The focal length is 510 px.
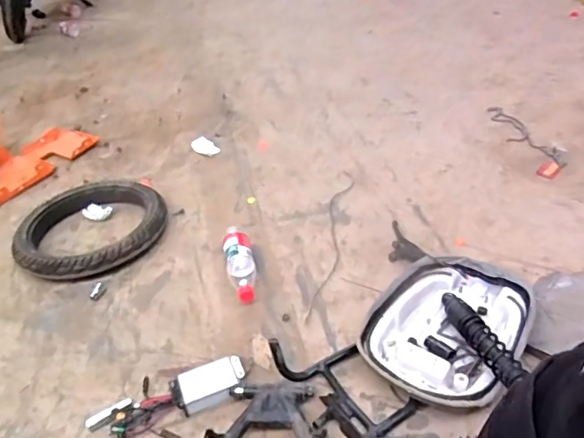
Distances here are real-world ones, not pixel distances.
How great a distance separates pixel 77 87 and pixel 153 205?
1.11 meters

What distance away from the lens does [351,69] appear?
196.6 centimetres

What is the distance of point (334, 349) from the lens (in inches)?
38.11

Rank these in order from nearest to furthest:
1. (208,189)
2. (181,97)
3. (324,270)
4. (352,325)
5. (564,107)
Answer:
(352,325) → (324,270) → (208,189) → (564,107) → (181,97)

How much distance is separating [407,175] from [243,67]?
107.1 centimetres

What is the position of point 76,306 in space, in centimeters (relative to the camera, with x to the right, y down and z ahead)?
(-46.4, 18.8, 112.9)

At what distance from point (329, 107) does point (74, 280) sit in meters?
1.04

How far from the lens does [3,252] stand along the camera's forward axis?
132.4cm

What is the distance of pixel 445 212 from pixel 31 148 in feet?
4.30

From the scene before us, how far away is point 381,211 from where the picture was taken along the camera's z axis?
1.29 m

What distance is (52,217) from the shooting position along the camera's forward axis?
1.32m

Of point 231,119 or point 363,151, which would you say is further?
point 231,119

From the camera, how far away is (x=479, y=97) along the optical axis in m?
1.76

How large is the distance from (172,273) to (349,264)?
1.330 feet

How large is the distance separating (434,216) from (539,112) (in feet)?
2.24

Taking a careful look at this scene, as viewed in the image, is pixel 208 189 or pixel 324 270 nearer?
pixel 324 270

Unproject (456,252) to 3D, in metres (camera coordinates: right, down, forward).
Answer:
(0.374, 0.076, 1.147)

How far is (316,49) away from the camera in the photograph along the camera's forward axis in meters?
2.00

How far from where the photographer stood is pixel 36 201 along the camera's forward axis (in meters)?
1.49

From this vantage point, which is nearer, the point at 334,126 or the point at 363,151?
the point at 363,151

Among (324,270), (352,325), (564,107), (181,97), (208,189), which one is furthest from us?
(181,97)

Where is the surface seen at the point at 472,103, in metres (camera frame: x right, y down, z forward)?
(0.622, -0.399, 1.731)

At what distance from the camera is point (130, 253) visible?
47.53 inches
